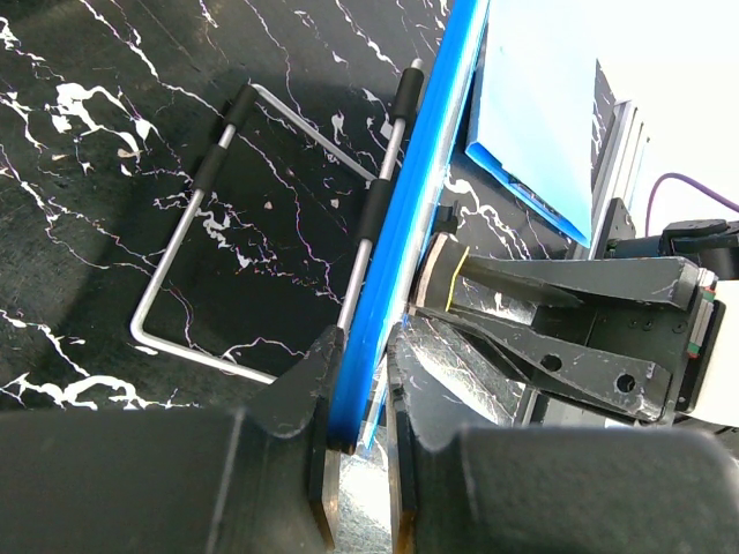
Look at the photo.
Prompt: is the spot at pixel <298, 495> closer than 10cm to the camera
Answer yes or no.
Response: Yes.

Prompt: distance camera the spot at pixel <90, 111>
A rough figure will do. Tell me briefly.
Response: Depth: 20cm.

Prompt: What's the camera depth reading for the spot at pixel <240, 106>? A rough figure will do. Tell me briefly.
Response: Close to 25cm.

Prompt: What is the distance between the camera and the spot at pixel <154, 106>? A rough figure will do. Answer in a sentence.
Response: That's 22cm.

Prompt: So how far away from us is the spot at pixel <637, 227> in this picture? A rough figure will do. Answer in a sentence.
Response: I'd say 66cm.

